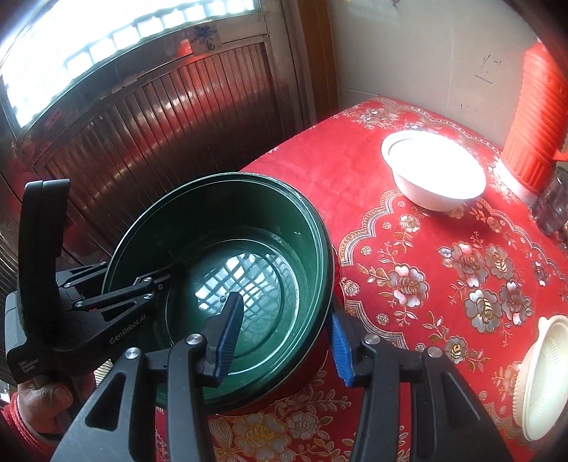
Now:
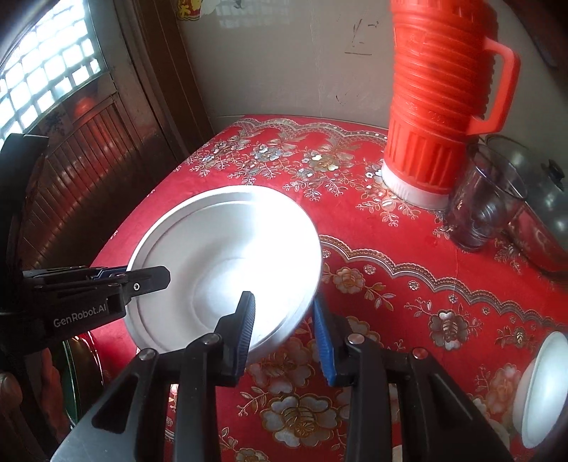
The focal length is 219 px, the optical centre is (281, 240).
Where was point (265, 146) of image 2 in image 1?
[414, 125]
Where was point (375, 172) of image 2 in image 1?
[493, 168]
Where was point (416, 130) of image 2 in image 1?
[528, 147]
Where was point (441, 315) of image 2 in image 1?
[536, 262]
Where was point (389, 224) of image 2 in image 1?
[506, 201]
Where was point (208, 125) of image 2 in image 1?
[335, 93]
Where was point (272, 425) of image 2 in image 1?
[471, 312]
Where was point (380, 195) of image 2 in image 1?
[499, 183]
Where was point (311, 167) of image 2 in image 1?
hidden
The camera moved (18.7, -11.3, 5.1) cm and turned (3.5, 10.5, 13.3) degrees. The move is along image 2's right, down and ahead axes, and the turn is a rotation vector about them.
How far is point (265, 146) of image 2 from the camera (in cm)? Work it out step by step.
Match in image 1: (414, 125)
Lens distortion: too large to triangulate
Depth: about 37.7 cm
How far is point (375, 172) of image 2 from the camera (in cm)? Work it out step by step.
Match in image 1: (493, 168)
Lens distortion: too large to triangulate
Depth: about 29.2 cm
